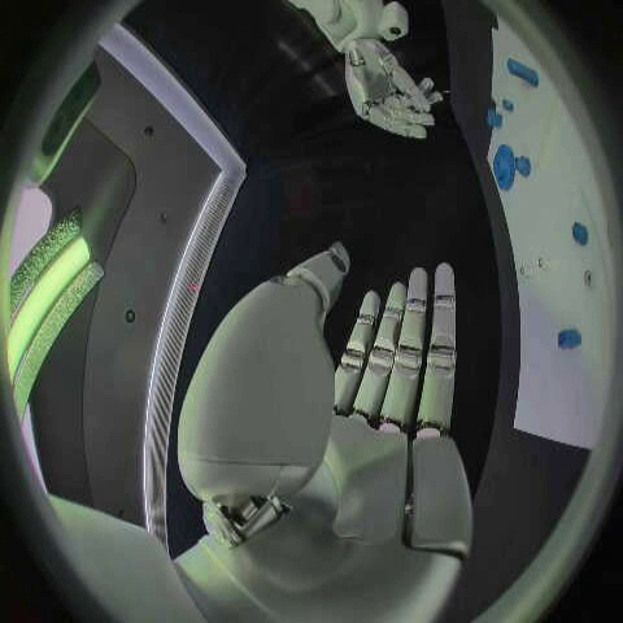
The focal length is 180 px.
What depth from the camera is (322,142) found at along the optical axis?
40.14 inches

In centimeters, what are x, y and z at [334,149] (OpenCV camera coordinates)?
(12.3, -82.8, 94.8)

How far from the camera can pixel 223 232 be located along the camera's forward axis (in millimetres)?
1230

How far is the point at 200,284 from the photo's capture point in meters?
1.163

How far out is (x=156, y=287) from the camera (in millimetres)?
928

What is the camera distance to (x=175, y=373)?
103.9cm

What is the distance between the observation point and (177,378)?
1.044m

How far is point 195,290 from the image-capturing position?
113.8 centimetres

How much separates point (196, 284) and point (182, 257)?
0.204m

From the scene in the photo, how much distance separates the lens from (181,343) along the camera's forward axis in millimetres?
1071

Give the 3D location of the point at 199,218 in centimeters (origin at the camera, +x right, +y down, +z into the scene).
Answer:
(-90.5, -58.1, 113.6)

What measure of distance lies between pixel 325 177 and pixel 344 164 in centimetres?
13.0

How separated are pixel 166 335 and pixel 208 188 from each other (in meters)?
0.975

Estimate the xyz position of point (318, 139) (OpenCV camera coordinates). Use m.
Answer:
(0.027, -0.997, 1.050)

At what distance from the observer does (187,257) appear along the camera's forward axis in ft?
3.559

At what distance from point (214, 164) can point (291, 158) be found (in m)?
0.689
